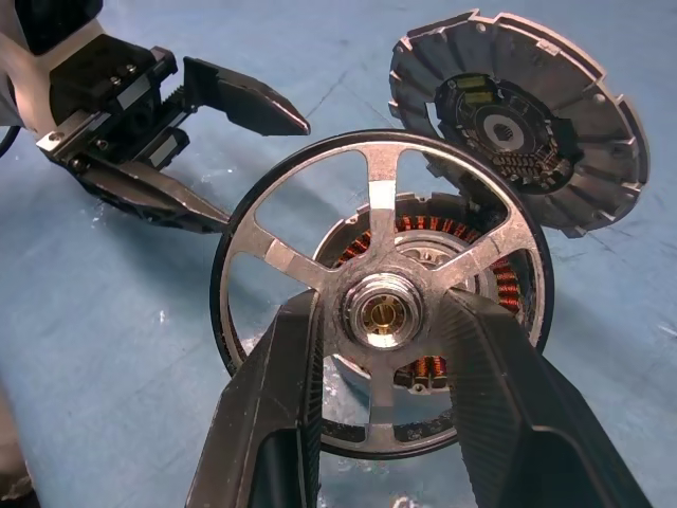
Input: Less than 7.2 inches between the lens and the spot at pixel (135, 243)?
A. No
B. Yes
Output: A. No
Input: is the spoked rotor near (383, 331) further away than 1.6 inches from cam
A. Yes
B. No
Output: A. Yes
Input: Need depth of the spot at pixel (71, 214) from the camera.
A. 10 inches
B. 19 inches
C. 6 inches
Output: A. 10 inches
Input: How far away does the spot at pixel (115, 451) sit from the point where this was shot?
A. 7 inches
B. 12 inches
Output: A. 7 inches
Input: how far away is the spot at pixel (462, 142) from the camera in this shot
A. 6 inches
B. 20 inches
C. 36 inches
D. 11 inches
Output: A. 6 inches
